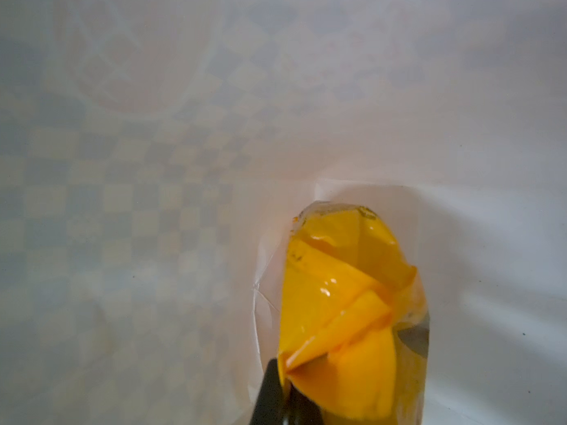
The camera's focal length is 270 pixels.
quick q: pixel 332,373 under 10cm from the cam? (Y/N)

Y

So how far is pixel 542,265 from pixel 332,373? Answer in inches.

~5in

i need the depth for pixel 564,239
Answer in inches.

Depth: 5in.

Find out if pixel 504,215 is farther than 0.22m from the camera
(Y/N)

N

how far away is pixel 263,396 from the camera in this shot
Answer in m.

That's 0.07m.

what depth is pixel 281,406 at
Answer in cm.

I'd estimate 7cm.

